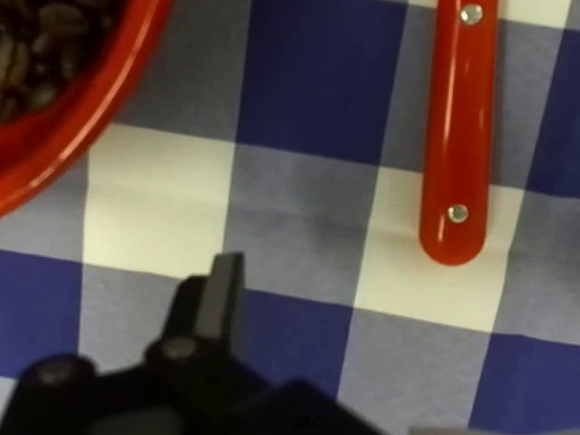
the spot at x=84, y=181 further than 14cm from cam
yes

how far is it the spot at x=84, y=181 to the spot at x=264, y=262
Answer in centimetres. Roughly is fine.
6cm

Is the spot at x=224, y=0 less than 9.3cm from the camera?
no

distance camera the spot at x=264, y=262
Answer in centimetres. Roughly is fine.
20cm

